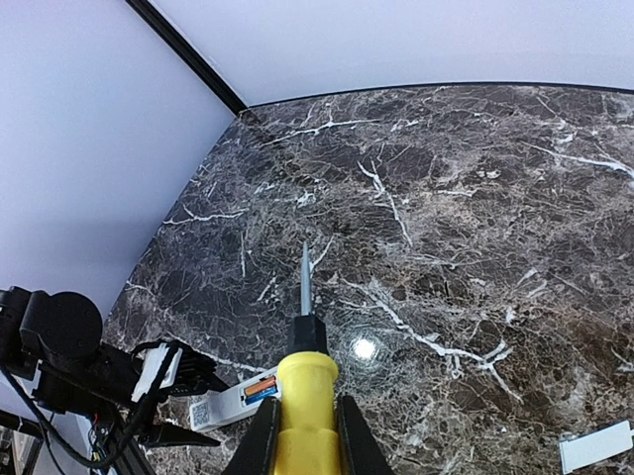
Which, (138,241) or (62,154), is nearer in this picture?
(62,154)

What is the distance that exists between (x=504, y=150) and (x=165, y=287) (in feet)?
1.90

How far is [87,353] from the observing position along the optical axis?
219 millimetres

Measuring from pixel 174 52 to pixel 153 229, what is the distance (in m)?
0.45

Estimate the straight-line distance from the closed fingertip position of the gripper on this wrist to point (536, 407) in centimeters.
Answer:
23.0

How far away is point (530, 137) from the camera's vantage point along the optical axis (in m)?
0.33

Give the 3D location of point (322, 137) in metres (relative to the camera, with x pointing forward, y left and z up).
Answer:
(0.557, -0.025, 0.171)

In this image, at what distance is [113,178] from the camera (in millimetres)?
679

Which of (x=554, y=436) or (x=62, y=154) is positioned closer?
(x=554, y=436)

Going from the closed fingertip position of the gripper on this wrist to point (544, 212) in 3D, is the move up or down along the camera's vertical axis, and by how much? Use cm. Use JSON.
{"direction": "up", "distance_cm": 7.8}

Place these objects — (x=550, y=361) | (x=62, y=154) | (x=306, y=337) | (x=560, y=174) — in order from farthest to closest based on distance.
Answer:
(x=62, y=154), (x=560, y=174), (x=550, y=361), (x=306, y=337)

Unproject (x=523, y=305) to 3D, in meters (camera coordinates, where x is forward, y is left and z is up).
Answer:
(0.256, -0.192, -0.059)

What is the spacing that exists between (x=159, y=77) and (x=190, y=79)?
85 mm

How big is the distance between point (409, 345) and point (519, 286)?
4.62 inches

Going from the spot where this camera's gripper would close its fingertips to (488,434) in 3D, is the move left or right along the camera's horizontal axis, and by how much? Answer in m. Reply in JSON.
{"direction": "right", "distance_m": 0.146}

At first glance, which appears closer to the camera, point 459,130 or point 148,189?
point 459,130

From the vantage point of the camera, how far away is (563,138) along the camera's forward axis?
0.30 metres

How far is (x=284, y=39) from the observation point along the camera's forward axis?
57.7 cm

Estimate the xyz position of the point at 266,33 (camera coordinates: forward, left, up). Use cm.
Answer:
(58.1, 8.0, 40.3)

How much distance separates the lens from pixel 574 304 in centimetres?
22.8

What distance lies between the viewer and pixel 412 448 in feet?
0.80

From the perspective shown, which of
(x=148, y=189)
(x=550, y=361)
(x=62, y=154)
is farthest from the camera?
(x=148, y=189)

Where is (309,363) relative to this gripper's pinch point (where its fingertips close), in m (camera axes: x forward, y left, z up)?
(0.001, 0.000, 0.015)

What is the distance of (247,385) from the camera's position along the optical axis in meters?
0.35

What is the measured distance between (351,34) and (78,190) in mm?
635

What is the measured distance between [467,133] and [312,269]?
0.870ft

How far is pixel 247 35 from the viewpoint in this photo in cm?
60.9
